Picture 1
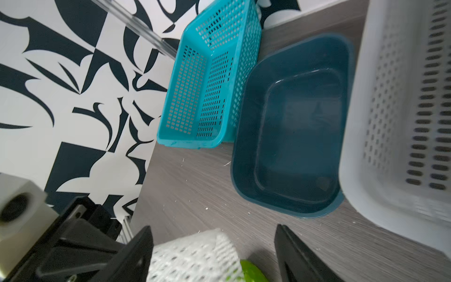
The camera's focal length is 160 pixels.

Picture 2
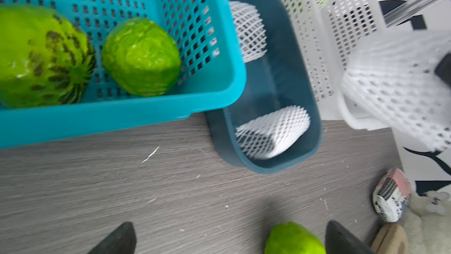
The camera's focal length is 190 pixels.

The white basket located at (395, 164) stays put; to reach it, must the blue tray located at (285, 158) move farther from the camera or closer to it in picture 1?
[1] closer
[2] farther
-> [1]
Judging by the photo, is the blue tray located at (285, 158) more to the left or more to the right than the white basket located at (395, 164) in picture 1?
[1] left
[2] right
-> [1]
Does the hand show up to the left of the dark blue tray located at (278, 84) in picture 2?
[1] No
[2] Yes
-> [2]
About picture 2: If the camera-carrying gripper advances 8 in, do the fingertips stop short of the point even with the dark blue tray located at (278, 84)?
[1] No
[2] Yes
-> [2]
